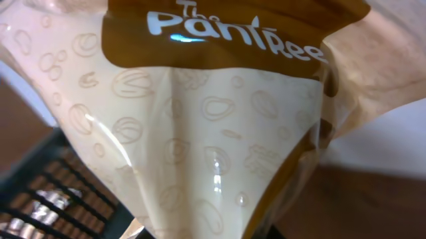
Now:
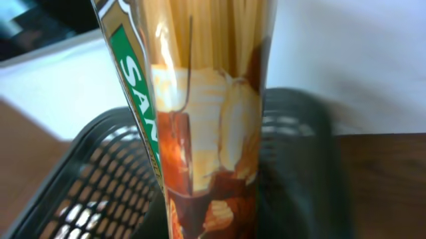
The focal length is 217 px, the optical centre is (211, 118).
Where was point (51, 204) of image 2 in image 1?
[30, 176]
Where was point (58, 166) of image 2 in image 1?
[44, 144]
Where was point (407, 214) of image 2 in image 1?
out of view
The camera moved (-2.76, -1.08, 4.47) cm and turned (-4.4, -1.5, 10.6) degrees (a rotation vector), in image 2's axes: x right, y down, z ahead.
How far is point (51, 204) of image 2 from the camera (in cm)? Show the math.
Same point in image 1: (30, 176)
Lens distortion: small
With the camera's turn undone = (30, 176) rotated by (4.4, 1.5, -10.6) degrees = (55, 188)
Parallax in y = 188 - 204 = -16 px
Pixels from centre = 188 - 118 = 70 px
Depth = (focal length × move down - pixels from centre × move ahead) / parallax = (217 × (-1.08) - 70 × 4.47) / (-16) = (-234.36 - 312.9) / (-16) = -547.26 / (-16) = 34.2 cm
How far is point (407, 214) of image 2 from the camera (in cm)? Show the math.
Same point in image 1: out of view, so can't triangulate
Depth ≈ 37.6 cm
